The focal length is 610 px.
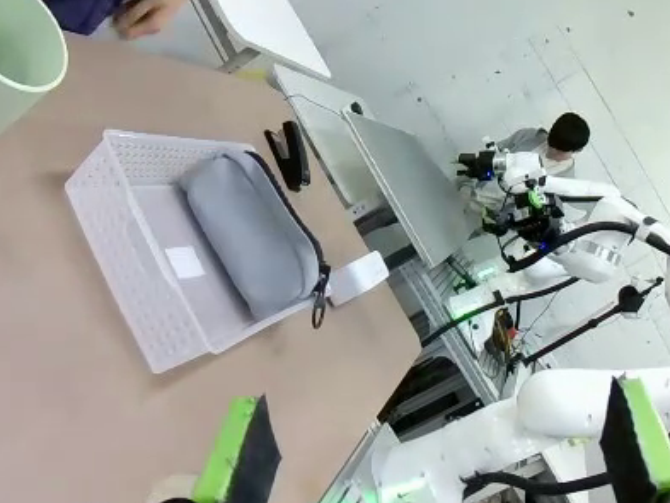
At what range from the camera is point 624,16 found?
8.835 feet

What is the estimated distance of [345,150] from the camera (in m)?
1.923

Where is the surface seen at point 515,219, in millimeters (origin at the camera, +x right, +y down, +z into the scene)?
(345, -62, 1141)

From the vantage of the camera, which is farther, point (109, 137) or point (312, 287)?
point (312, 287)

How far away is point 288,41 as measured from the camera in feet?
4.710

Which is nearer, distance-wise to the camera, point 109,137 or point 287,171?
point 109,137

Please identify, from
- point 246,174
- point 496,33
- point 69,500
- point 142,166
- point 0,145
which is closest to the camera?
point 69,500

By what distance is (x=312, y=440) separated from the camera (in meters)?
0.673

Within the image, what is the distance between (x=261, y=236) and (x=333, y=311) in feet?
0.917

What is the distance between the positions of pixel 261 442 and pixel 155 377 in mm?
414

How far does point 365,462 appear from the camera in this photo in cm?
98.4

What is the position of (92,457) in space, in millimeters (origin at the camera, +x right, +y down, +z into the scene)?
(-180, 150, 413)

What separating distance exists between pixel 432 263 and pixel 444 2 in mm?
1736

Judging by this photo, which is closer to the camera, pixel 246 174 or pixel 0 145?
pixel 0 145

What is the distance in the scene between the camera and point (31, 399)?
392mm

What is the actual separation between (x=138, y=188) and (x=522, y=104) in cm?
259.3

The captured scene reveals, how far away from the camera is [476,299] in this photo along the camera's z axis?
6.485 ft

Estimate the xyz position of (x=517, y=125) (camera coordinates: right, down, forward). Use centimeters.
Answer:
(89.0, -62.2, 288.4)

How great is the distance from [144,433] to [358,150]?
5.309ft

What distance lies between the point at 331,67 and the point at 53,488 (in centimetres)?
294.0

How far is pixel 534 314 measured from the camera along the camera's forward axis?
2891 mm

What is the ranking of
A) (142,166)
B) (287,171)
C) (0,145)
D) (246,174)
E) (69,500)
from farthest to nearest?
1. (287,171)
2. (246,174)
3. (142,166)
4. (0,145)
5. (69,500)

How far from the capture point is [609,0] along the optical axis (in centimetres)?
270.5
